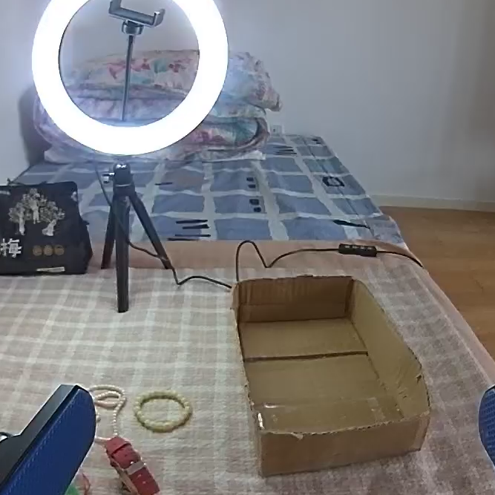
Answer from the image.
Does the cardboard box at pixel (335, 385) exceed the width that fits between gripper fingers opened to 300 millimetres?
no
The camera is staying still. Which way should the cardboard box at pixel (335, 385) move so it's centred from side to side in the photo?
left
